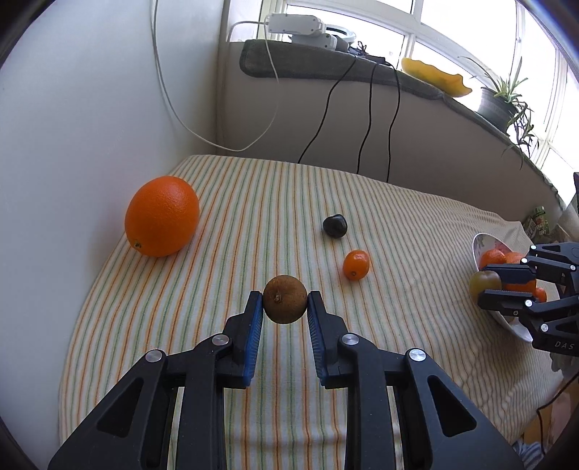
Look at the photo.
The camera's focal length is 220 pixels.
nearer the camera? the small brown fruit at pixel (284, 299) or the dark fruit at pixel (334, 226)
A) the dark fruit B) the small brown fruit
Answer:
B
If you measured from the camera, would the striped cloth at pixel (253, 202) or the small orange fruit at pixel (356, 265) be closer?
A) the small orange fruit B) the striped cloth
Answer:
A
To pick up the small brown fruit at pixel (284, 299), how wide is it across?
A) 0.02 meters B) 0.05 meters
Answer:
A
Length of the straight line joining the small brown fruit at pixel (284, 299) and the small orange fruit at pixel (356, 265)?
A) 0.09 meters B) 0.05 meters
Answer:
A
